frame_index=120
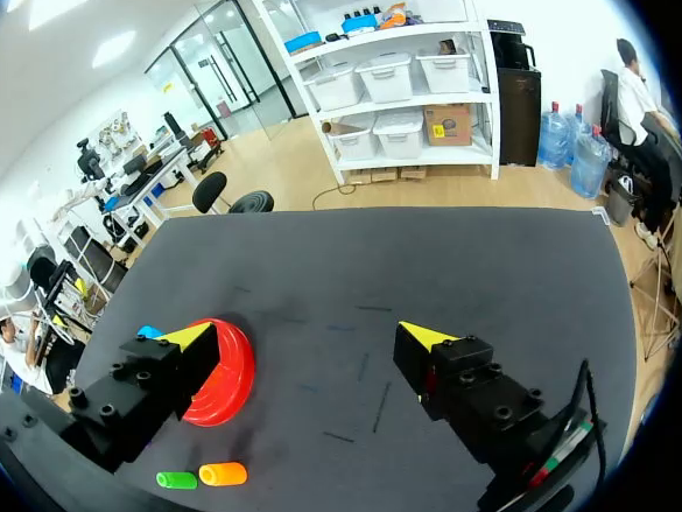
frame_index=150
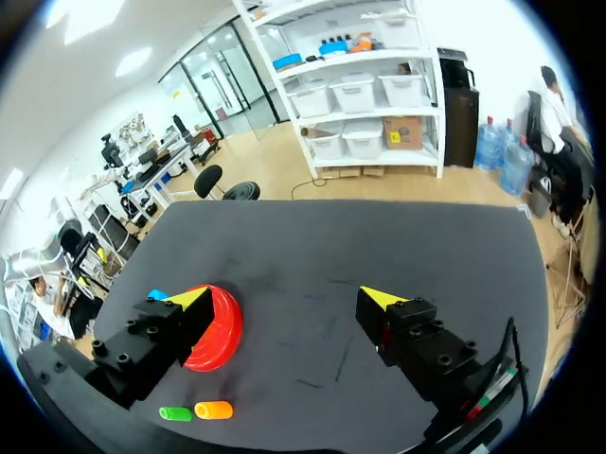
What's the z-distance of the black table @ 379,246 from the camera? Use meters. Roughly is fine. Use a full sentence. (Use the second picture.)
The camera sees the black table @ 379,246 at a depth of 0.3 m.
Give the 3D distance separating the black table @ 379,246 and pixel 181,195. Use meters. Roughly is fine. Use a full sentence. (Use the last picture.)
The Euclidean distance from the black table @ 379,246 to pixel 181,195 measures 3.1 m.
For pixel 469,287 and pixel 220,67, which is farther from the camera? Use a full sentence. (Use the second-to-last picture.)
Between pixel 469,287 and pixel 220,67, the greater distance from the camera belongs to pixel 220,67.
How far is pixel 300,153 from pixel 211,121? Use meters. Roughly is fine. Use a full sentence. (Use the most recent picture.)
Pixel 300,153 and pixel 211,121 are 2.8 m apart.
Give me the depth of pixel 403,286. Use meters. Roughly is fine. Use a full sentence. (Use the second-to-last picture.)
The depth of pixel 403,286 is 0.3 m.
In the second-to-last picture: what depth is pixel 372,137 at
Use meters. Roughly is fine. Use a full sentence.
Pixel 372,137 appears at a camera distance of 1.4 m.
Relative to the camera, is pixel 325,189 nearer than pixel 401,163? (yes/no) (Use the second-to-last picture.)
No.
